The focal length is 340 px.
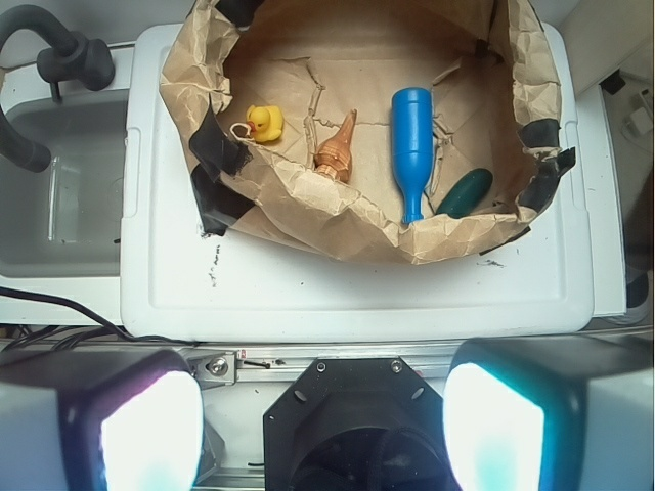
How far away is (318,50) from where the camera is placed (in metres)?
0.30

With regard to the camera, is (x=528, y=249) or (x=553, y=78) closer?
(x=553, y=78)

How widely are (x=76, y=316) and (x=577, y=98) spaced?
0.51 m

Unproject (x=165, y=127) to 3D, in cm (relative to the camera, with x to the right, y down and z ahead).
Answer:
(-13.2, -11.1, 30.0)

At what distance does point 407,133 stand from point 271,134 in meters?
0.11

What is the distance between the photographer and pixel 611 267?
28.1cm

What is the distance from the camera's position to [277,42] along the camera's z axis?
297mm

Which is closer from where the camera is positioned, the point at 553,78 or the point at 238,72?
the point at 553,78

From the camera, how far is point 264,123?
10.91 inches

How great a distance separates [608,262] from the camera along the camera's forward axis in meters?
0.28

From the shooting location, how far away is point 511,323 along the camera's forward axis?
277 millimetres

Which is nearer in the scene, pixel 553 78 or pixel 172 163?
pixel 553 78

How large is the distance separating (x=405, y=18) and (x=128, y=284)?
1.104 feet

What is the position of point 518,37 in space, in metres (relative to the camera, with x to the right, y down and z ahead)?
(0.131, -0.135, 0.198)

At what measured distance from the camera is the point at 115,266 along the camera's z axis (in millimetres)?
294

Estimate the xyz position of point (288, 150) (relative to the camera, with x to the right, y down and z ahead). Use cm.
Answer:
(-2.0, -8.7, 29.5)

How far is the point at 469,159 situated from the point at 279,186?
0.20 m

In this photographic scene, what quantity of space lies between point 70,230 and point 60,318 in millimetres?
81

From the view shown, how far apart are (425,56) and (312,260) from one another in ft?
0.70

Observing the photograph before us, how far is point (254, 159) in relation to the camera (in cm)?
19.0

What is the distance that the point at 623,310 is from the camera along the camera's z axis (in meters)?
0.28
